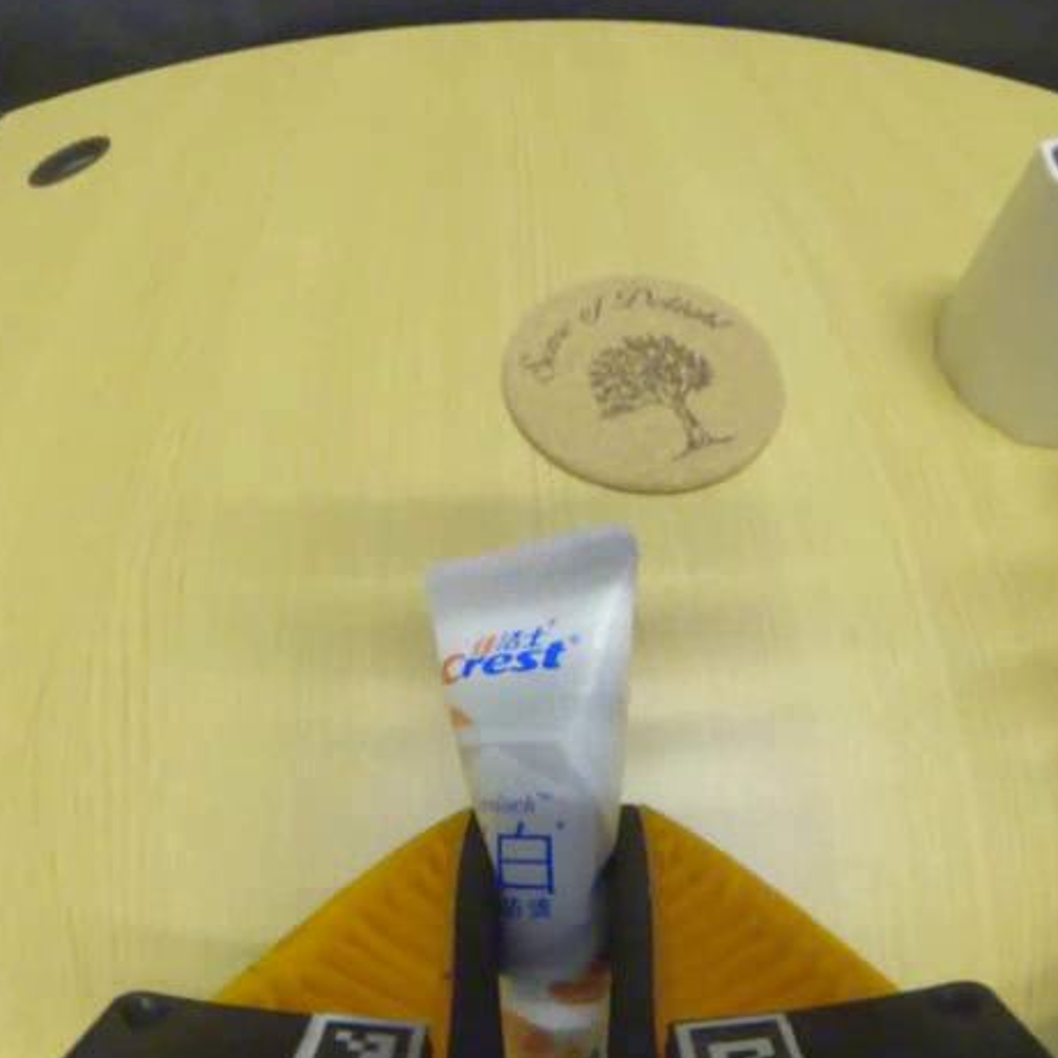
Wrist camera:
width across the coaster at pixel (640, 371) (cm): 10.1
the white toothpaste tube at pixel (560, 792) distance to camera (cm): 11.6
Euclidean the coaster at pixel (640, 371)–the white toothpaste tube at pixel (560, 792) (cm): 18.2
